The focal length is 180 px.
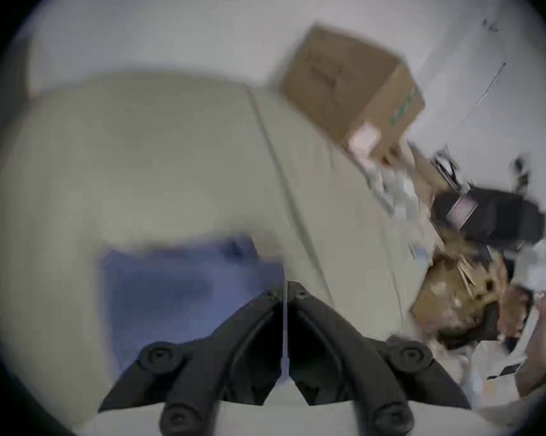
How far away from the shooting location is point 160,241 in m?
0.23

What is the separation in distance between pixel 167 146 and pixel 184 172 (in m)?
0.10

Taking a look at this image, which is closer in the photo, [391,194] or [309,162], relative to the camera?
[309,162]

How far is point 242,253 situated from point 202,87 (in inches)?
30.33

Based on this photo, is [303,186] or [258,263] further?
[303,186]

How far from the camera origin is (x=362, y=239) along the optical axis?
16.74 inches

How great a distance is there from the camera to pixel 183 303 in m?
0.18

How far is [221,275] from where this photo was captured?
23.4cm

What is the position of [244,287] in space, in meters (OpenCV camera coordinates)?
(-0.041, 0.099, 0.241)

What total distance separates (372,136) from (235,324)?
3.025ft

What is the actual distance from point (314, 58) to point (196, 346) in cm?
116.4

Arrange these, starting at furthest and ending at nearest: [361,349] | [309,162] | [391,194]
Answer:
[391,194] > [309,162] > [361,349]

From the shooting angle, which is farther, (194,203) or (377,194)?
(377,194)

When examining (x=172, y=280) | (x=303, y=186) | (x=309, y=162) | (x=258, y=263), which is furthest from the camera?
(x=309, y=162)

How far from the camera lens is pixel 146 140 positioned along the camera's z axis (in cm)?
31.3

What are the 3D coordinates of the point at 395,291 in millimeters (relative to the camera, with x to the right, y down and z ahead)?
(304, 191, 357)

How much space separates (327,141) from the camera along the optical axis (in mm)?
771

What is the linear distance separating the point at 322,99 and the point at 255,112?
37.0 cm

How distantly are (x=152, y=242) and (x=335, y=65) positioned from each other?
99.9 cm

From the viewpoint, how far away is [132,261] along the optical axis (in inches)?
7.61

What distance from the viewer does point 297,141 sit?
0.62 m

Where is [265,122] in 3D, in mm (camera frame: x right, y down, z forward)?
(-34, -361, 618)

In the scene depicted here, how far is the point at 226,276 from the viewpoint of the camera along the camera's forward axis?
0.24m
